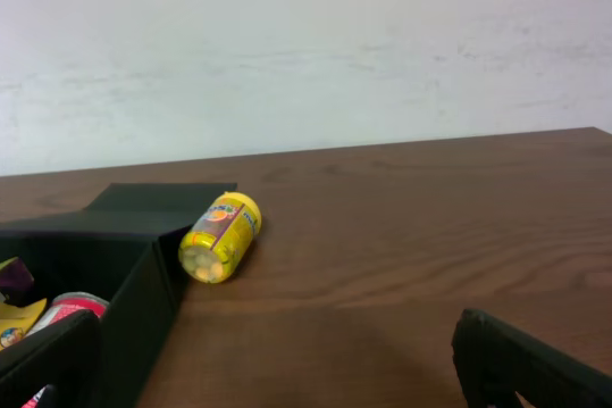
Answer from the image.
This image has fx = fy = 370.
1. Please work out how wide the can located at [224, 232] is. Roughly is fine.
Roughly 54mm
2. Could you tell me how long the can located at [224, 232] is in the real world? Roughly is fine.
Roughly 99mm
